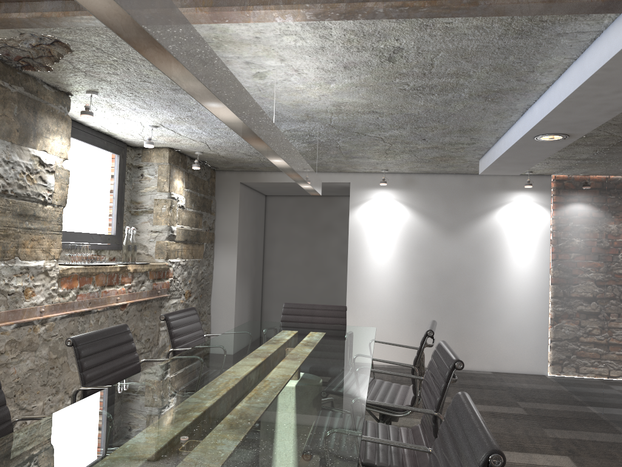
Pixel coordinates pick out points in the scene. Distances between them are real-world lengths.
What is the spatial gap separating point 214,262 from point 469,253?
2.90 metres

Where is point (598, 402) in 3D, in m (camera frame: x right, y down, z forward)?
(2.34, 1.37, 4.39)

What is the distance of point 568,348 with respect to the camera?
5.13 meters

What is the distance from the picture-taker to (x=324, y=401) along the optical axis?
1.82 metres

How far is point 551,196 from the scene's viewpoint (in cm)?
580

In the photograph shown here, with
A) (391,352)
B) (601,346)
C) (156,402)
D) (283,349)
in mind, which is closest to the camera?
(156,402)

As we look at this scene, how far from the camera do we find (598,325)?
175 inches

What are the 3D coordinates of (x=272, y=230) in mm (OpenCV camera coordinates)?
(-546, -39, 7628)

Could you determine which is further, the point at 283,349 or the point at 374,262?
the point at 374,262

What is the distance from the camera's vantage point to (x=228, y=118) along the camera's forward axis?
1716mm

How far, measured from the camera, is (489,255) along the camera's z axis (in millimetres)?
5890

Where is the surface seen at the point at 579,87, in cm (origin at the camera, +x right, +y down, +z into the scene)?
(123, -67, 247)

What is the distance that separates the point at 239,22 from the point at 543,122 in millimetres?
1961

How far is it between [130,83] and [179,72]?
2008mm

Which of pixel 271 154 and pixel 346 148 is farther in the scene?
pixel 346 148

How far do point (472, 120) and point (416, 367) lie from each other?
5.87ft

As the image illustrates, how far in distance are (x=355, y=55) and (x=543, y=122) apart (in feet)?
4.22

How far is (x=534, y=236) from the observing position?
19.1 feet

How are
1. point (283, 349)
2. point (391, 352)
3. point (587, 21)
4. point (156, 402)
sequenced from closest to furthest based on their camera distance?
point (156, 402) → point (587, 21) → point (283, 349) → point (391, 352)

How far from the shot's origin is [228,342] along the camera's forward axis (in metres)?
2.93

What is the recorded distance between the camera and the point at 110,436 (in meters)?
1.41

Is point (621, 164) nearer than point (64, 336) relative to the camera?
No

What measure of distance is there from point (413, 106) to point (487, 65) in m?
0.77
